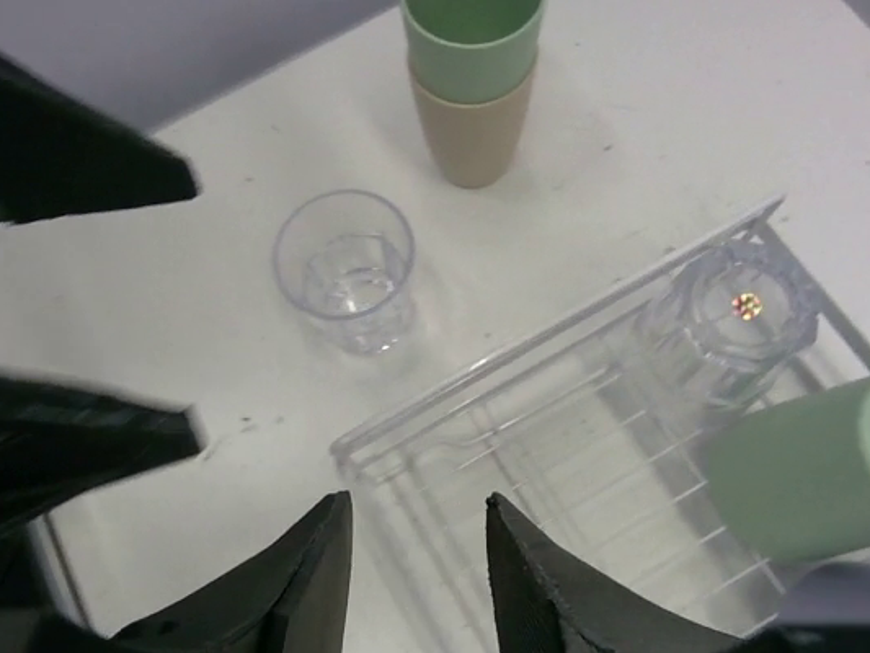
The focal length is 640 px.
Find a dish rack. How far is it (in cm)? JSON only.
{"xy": [544, 425], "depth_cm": 42.7}
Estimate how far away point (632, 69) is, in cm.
48.3
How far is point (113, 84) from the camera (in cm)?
50.7
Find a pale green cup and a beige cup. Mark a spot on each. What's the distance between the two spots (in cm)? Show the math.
Pale green cup: at (820, 474), depth ≈ 27.1 cm
Beige cup: at (470, 137), depth ≈ 40.4 cm
Offset across the image ≈ 24.1 cm
Depth offset = 40.4 − 27.1 = 13.3 cm
Total distance = √(offset across the image² + depth offset²) = √(24.1² + 13.3²) = 27.5 cm
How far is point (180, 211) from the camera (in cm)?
48.8
